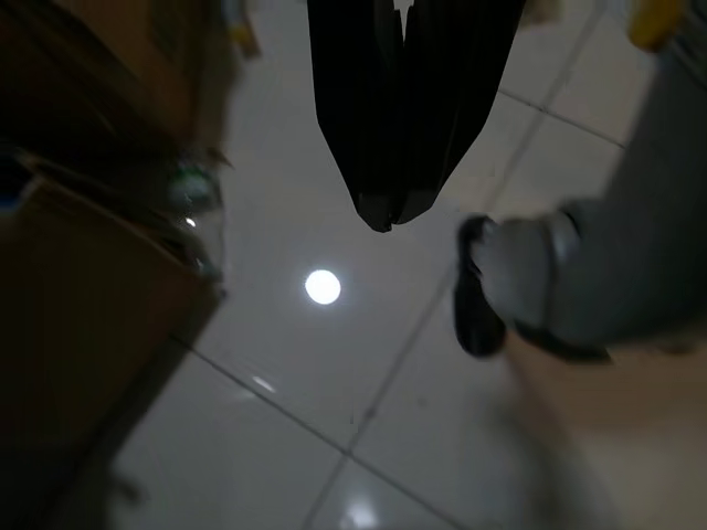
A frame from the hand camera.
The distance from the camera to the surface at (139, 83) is 52.2 centimeters.
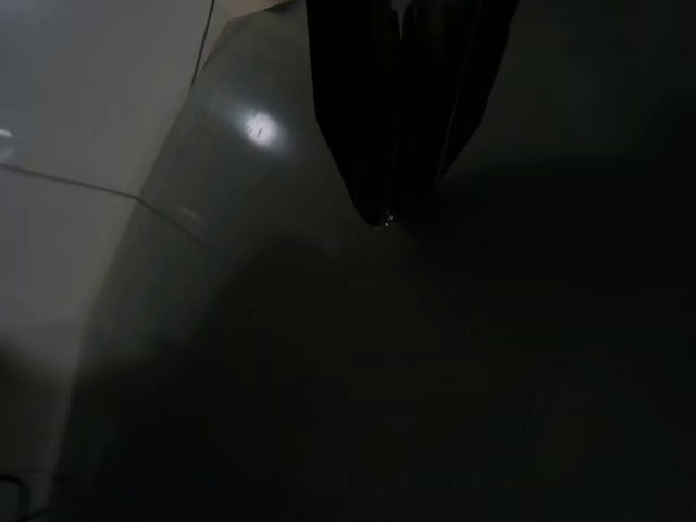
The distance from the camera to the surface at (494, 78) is 7.1 centimeters.
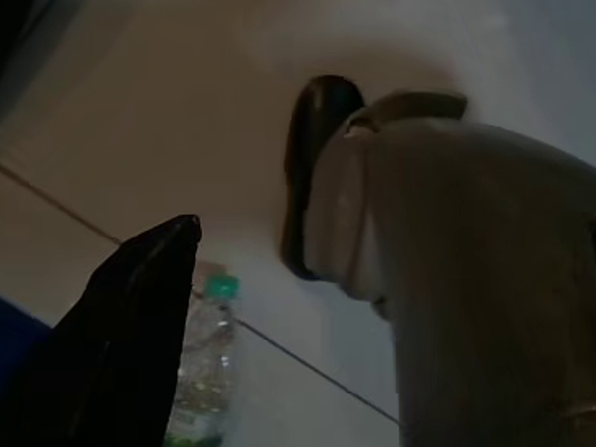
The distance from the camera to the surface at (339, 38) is 59.4 centimeters.
